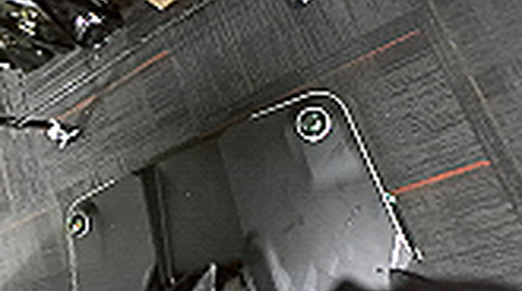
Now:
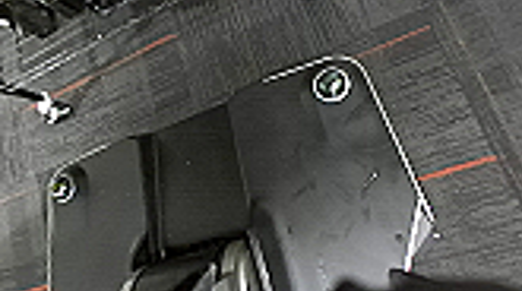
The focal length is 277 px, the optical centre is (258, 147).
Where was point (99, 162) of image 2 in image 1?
[109, 197]
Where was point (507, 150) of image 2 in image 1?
[501, 153]
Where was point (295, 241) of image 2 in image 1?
[288, 277]
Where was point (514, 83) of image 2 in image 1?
[507, 86]
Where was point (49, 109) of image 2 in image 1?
[58, 132]
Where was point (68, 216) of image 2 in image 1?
[85, 250]
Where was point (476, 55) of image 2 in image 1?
[468, 57]
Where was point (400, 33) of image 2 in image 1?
[389, 39]
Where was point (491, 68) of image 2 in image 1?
[484, 70]
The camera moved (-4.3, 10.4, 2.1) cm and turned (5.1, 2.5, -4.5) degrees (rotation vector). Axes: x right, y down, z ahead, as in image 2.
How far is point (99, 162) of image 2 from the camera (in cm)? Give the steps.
Same point in image 1: (109, 197)
Lens distortion: small
Without the rotation = (109, 197) rotated by (-5.1, -2.5, 4.5) degrees = (85, 212)
Shift in y = 212 - 162 = 50 px
Pixels from centre = 212 - 147 = 65 px
Depth = (focal length × move down - pixels from centre × move ahead) / shift = (277 × 10.4 - 65 × 2.1) / 50 = (2880.8 - 136.5) / 50 = 2744.3 / 50 = 54.9 cm
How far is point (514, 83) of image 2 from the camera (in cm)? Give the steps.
Same point in image 1: (507, 86)
Lens distortion: small
Without the rotation = (507, 86) rotated by (-5.1, -2.5, 4.5) degrees = (486, 131)
Shift in y = 131 - 83 = 48 px
Pixels from centre = 131 - 147 = -16 px
Depth = (focal length × move down - pixels from centre × move ahead) / shift = (277 × 10.4 - (-16) × 2.1) / 48 = (2880.8 - (-33.6)) / 48 = 2914.4 / 48 = 60.7 cm
